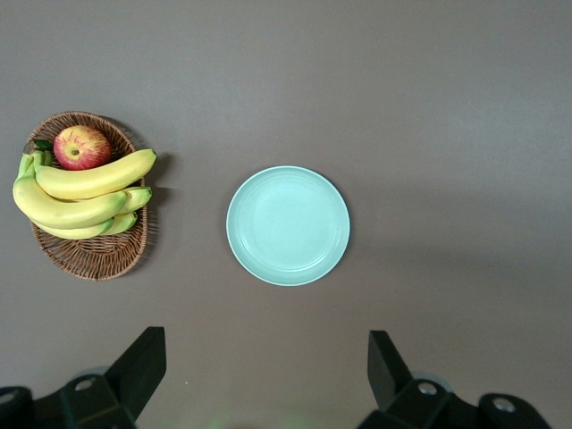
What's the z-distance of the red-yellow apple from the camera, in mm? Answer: 505
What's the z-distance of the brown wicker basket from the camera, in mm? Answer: 605
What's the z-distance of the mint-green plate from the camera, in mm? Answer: 578
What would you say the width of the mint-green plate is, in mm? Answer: 201
